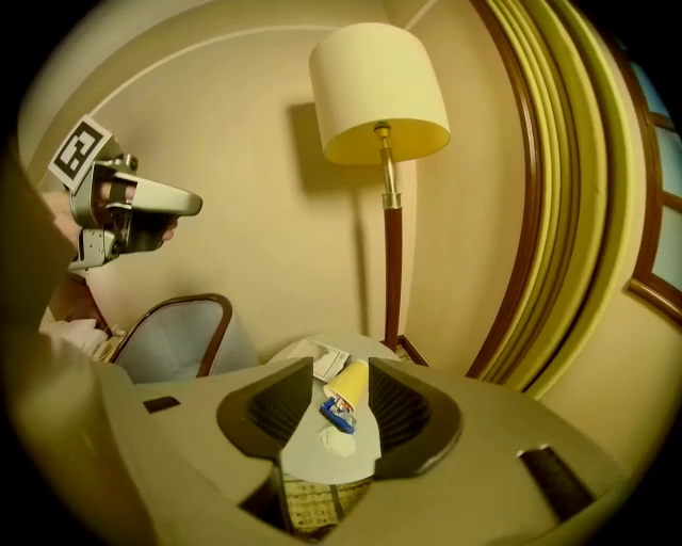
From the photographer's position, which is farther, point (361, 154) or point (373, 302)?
point (373, 302)

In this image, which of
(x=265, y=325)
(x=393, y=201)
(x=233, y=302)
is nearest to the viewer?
(x=393, y=201)

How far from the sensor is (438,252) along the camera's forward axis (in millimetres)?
720

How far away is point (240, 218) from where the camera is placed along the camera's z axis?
62.2cm

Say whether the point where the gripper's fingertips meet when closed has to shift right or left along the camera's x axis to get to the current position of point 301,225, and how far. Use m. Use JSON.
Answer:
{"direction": "left", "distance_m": 0.183}

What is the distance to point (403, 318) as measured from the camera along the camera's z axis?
1.102 metres

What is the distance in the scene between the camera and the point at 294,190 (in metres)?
0.638

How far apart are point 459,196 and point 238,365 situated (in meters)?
1.095

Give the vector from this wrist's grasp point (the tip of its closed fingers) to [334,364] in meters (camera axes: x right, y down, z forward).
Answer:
(-0.019, 0.219, 0.348)

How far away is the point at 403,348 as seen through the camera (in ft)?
3.786

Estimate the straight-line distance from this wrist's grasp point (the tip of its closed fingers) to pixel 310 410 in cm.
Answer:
41.3

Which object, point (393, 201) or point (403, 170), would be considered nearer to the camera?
point (393, 201)

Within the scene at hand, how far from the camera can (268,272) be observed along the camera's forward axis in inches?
29.46

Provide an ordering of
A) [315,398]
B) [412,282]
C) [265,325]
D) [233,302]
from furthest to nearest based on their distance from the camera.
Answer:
[412,282]
[265,325]
[233,302]
[315,398]

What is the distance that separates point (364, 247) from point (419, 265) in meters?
0.350

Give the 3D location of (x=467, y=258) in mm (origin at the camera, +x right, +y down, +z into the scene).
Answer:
(513, -69, 564)

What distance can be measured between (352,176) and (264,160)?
0.391m

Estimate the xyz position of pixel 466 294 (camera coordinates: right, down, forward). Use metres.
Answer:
(0.535, 0.085, 0.594)

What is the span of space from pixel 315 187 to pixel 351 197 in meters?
0.169

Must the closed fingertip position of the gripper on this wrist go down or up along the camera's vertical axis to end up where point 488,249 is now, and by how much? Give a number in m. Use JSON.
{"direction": "up", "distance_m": 0.149}

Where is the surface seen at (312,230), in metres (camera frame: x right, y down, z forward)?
(-0.139, -0.207, 0.727)

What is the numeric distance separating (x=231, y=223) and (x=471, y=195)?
100.0cm

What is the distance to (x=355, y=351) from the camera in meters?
0.536

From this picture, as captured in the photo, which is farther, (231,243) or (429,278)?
(429,278)

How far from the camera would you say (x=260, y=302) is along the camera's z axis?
79.9 cm

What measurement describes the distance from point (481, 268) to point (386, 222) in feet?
1.357

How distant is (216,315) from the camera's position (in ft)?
2.048
